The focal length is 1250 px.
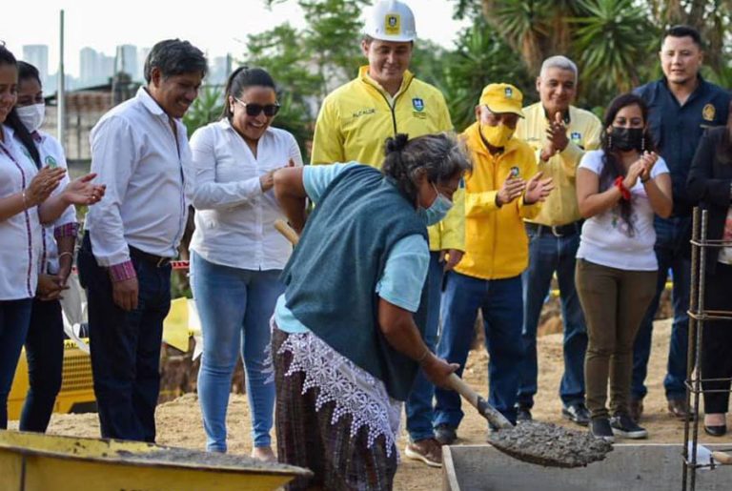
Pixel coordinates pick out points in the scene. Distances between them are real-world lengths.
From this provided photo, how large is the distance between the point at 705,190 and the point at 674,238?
458mm

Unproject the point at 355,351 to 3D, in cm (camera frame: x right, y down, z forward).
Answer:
(-4, 37, 438)

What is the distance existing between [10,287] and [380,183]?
161 centimetres

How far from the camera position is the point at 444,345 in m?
6.75

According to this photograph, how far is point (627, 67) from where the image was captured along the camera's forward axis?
57.5 ft

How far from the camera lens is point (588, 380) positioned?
6.87 m

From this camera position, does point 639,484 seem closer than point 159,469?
No

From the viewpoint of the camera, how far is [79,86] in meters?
31.1

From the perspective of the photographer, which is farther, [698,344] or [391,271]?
[698,344]

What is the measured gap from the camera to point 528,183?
6508mm

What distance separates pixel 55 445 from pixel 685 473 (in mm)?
2430

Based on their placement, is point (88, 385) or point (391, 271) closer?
point (391, 271)

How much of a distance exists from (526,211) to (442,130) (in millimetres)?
754

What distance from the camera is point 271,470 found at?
3801mm

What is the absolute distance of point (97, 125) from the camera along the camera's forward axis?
17.7ft

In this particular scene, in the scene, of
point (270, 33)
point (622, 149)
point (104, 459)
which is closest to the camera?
point (104, 459)

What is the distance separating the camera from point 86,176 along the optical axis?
5.14 meters

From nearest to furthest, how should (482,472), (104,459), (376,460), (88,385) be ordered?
(104,459), (376,460), (482,472), (88,385)

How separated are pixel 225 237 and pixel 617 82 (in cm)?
1261

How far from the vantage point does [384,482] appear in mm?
4492

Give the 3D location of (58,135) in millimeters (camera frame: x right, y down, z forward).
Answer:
(-4708, -1679, 19109)

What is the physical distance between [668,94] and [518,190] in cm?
147

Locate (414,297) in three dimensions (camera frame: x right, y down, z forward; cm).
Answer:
(16, 18, 424)
